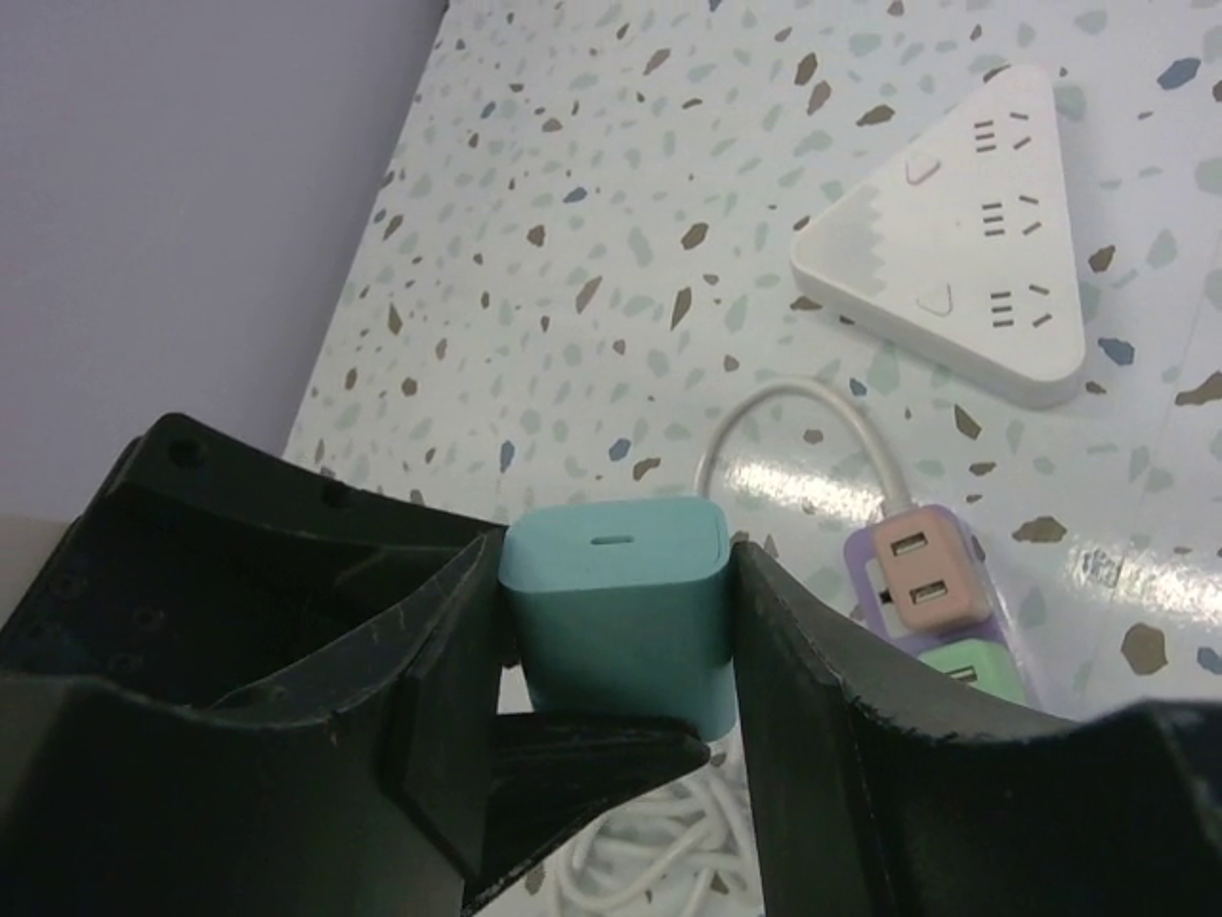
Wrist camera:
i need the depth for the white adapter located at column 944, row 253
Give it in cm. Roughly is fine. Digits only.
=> 32
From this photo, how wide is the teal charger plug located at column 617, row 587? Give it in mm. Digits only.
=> 37
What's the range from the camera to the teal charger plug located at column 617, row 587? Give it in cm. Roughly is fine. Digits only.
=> 13
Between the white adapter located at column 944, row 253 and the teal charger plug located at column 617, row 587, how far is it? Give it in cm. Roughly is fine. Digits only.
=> 26
